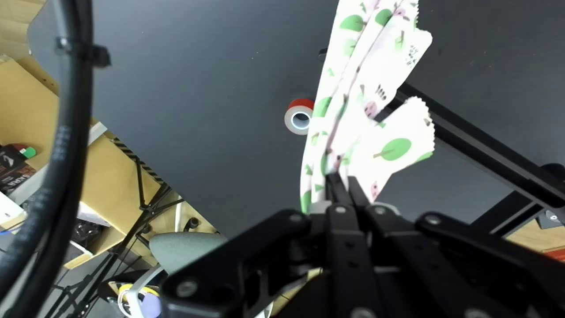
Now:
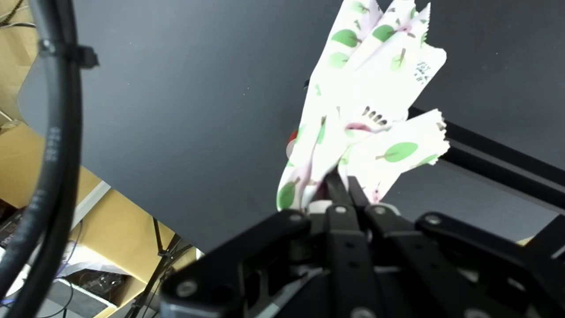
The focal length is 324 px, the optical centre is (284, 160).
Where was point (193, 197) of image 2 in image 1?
[190, 152]
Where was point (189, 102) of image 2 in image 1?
[201, 60]
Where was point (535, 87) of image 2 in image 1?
[516, 90]
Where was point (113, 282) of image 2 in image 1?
[89, 231]
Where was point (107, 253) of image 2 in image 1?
[89, 202]
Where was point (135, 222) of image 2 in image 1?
[120, 174]
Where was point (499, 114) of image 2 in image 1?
[481, 110]
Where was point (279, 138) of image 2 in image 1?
[281, 105]
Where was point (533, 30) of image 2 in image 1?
[523, 38]
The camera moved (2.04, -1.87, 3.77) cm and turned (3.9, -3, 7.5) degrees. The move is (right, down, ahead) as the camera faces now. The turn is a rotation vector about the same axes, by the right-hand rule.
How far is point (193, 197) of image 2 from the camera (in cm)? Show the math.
In image 1: (190, 152)
Lens distortion: small
With the camera's turn undone = (190, 152) rotated by (-3.9, 3, -7.5) degrees = (209, 185)
Disparity in x = 209 - 193 = 16 px
Pixels from centre = 209 - 284 = -75 px
Depth = (focal length × move right - pixels from centre × move ahead) / disparity = (324 × 2.04 - (-75) × 3.77) / 16 = (660.96 - (-282.75)) / 16 = 943.71 / 16 = 59.0 cm
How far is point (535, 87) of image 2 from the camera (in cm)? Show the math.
In image 1: (516, 90)
Lens distortion: small
With the camera's turn undone = (516, 90) rotated by (-3.9, 3, -7.5) degrees = (529, 79)
Disparity in y = 79 - 87 = -8 px, too small to triangulate
Estimated depth ≈ 38.3 cm
